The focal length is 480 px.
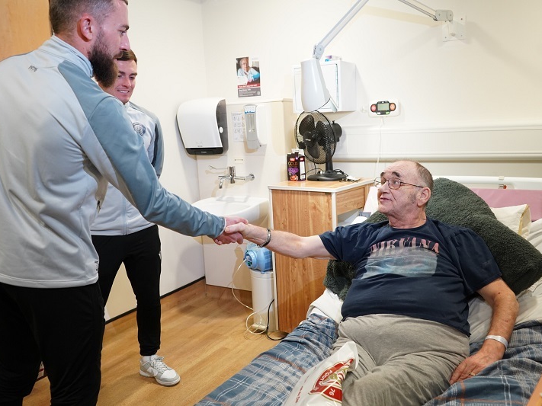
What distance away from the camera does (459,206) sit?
210 centimetres

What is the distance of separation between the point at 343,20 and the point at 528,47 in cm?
105

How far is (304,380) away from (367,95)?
2204 millimetres

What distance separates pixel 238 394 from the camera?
1547mm

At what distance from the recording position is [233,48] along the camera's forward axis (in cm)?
374

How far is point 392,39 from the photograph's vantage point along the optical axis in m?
3.05

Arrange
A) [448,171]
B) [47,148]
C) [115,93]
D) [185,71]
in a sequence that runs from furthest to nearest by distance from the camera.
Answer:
[185,71] → [448,171] → [115,93] → [47,148]

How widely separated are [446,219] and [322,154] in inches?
47.2

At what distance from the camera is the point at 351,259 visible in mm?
2042

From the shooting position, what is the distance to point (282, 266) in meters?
2.99

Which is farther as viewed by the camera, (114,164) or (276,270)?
(276,270)

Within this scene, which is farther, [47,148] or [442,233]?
[442,233]

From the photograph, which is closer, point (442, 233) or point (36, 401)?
point (442, 233)

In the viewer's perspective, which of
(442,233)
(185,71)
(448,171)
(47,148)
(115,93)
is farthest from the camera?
(185,71)

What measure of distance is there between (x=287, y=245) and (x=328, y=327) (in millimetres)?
385

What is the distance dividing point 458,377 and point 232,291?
2.35 m

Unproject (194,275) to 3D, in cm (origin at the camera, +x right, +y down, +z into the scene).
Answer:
(-63, 59, 393)

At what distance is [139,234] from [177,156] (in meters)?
1.41

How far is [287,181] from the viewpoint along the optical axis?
3.16 metres

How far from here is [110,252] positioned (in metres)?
2.30

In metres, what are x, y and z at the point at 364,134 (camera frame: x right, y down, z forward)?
(0.63, -0.46, 3.20)

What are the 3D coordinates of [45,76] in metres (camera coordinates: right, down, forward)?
(-0.63, -0.35, 1.35)

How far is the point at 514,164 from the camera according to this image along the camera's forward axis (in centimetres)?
275
